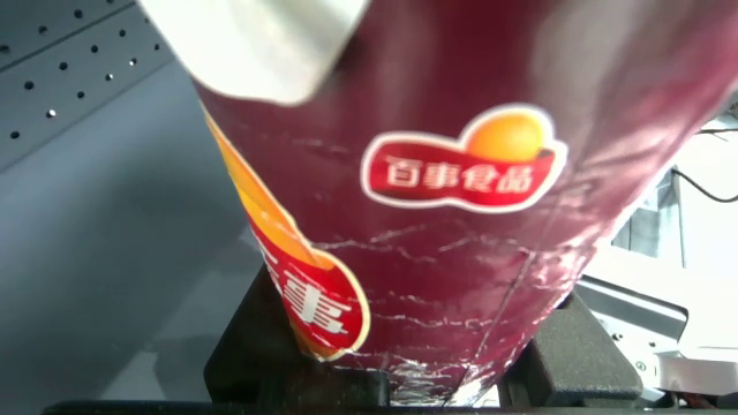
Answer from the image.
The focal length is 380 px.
Q1. What depth would a depth sensor at the camera report for point [551, 393]?
A1. ~7 cm.

Q2. how far behind point [579, 323], depth-wise, is point [599, 304]?
A2. ~32 cm.

Q3. Need depth of point [145, 340] from the camera.
A3. ~20 cm.

Q4. Is point [68, 351] nearer the camera than point [693, 283] is? Reply YES or NO.
A4. YES.

